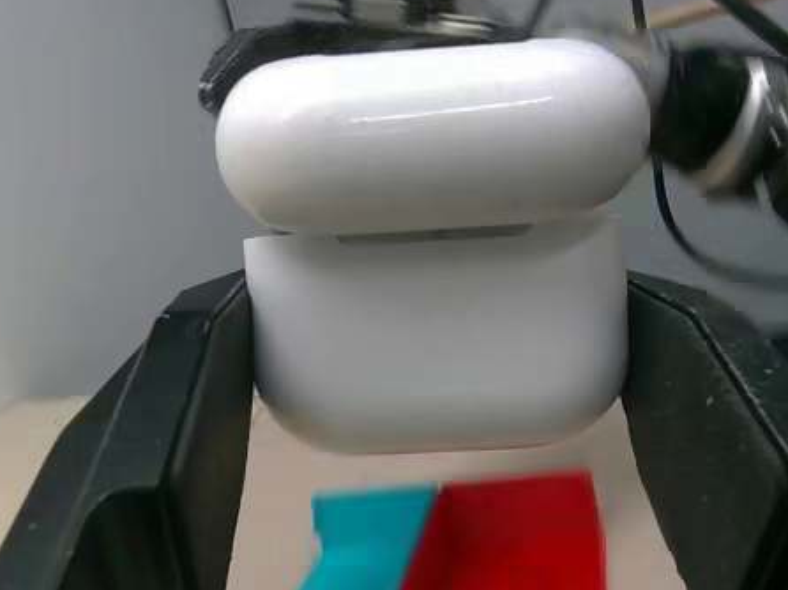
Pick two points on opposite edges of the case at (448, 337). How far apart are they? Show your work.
Physical size ≈ 4.8 cm
Edge pixels: (255, 351), (625, 326)
Size in pixels = √((625 - 255)² + (351 - 326)²) = 371 px
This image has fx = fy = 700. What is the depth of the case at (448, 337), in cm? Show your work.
Depth = focal length × physical size / size in pixels = 700 × 4.8 / 371 = 9.1 cm
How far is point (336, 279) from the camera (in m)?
0.09
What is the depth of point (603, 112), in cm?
7.6
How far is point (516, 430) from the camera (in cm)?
8.9
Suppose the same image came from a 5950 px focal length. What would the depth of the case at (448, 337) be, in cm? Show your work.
Depth = focal length × physical size / size in pixels = 5950 × 4.8 / 371 = 77.0 cm
